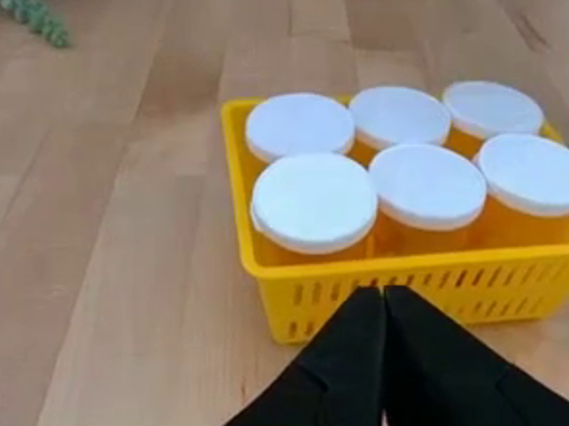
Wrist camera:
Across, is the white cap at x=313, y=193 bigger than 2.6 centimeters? Yep.
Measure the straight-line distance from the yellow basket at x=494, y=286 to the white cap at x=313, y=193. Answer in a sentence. In the real scene, the yellow basket at x=494, y=286 and the white cap at x=313, y=193 are separated by 8.1 centimeters, point to point.
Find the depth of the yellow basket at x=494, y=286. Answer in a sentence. The camera is separated from the yellow basket at x=494, y=286 by 24.2 centimeters.
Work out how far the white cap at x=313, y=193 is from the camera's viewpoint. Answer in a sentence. The estimated depth of the white cap at x=313, y=193 from the camera is 22.7 centimeters.
